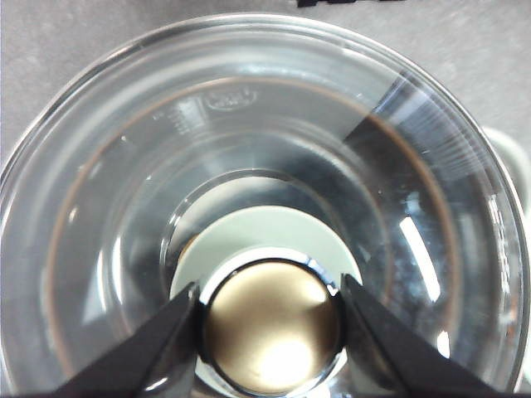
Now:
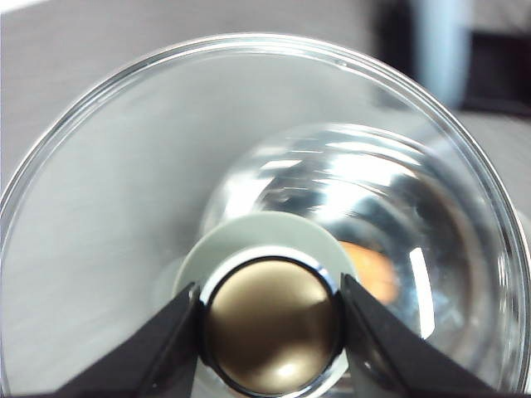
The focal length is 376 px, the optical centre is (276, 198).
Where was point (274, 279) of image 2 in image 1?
moved
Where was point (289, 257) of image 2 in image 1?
moved
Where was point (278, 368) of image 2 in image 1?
moved
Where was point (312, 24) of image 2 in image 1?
out of view
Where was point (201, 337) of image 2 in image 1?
on the gripper
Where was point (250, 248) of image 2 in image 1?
moved
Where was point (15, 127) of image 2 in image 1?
out of view
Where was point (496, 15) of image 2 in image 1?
out of view
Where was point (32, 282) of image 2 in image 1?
out of view
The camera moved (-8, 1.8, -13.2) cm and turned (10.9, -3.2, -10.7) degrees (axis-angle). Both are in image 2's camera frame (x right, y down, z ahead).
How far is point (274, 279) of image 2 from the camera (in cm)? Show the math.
Same point in image 1: it moved, so can't triangulate
Depth ~ 10.1 cm
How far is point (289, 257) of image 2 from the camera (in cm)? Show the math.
Same point in image 1: it moved, so can't triangulate
Depth ~ 10.4 cm
